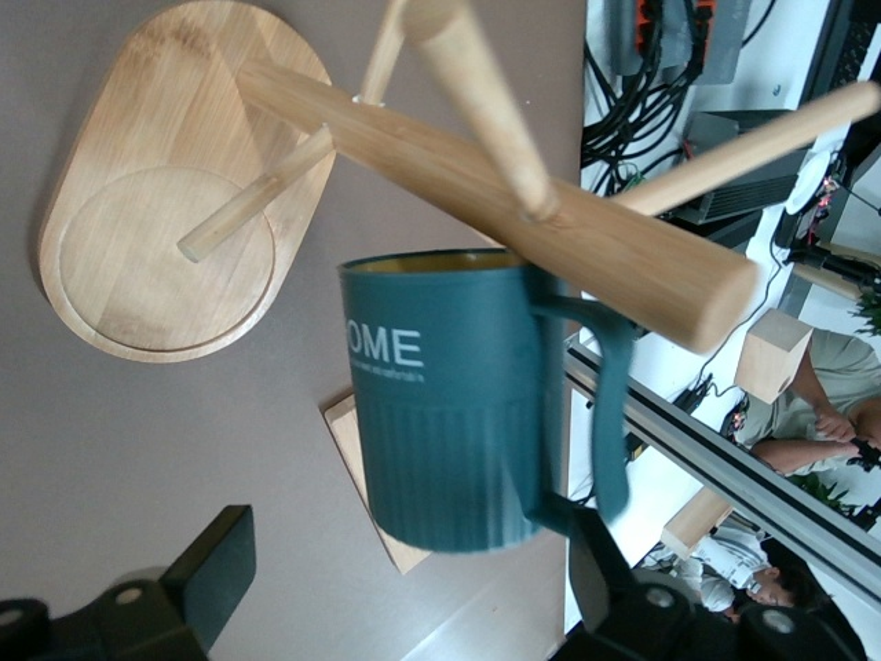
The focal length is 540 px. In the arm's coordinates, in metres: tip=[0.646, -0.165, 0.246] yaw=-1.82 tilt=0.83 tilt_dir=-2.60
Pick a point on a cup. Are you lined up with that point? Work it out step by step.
Cup: pixel (449, 398)
Spot straight below the gripper: (177, 254)
Error right in the picture ≈ 0.027 m
Error up in the picture ≈ 0.034 m (measured parallel to the ground, though from here the point appears below the landing spot)
Picture right, in the arm's axes = (cos(yaw), sin(yaw)) = (cos(-1.82), sin(-1.82)) = (-0.247, -0.969)
Picture up, in the arm's axes = (-sin(yaw), cos(yaw)) = (0.969, -0.247)
Move = error right × picture right + error up × picture up = 0.027 × (-0.247, -0.969) + 0.034 × (0.969, -0.247) = (0.026, -0.035) m
Target = tip + move = (0.646, -0.165) + (0.026, -0.035) = (0.672, -0.200) m
Distance to move = √(0.026² + (-0.035)²) = 0.044 m
Lined up (within 0.02 m)? 0.044 ≥ 0.02, so no
